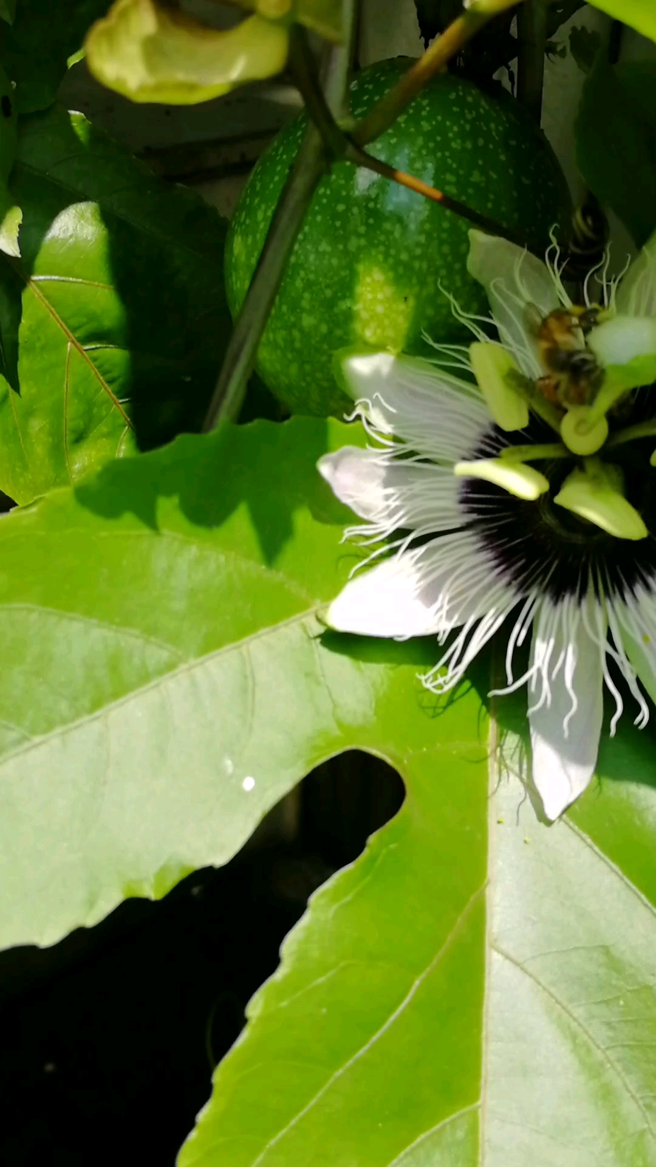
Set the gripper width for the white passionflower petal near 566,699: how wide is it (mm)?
11mm.
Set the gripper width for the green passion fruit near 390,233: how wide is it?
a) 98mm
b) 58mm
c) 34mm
b
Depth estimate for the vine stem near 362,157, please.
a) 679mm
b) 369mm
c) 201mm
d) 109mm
c
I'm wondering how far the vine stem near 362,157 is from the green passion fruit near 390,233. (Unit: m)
0.018m.
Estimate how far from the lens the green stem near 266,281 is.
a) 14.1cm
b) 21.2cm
b
